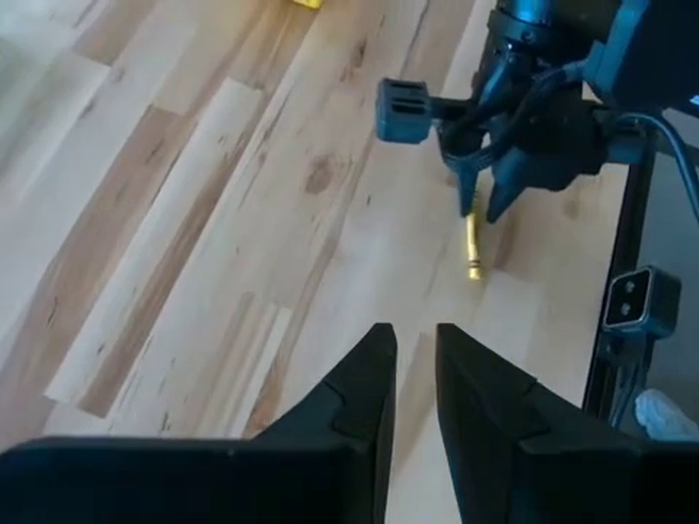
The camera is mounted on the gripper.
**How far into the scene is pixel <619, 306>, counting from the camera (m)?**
0.343 m

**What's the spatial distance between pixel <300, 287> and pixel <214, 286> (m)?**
0.063 m

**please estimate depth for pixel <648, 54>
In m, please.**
0.195 m

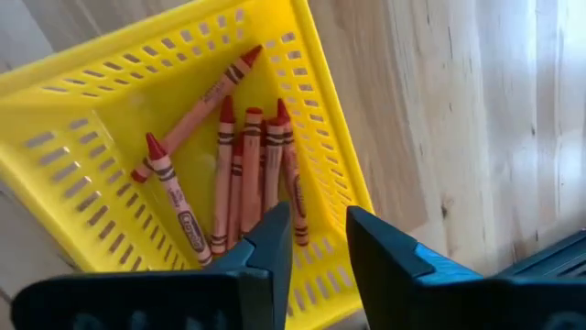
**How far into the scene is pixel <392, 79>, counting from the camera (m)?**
0.180 m

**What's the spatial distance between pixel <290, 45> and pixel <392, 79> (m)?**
0.088 m

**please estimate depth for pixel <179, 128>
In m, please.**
0.150 m

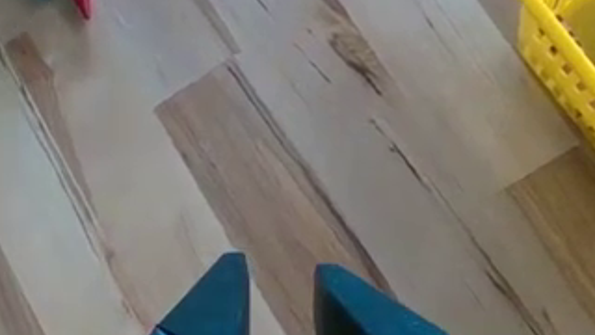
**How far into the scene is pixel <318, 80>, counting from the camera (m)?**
0.245 m

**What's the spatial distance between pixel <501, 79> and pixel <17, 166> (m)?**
0.202 m

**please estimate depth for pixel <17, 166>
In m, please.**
0.251 m

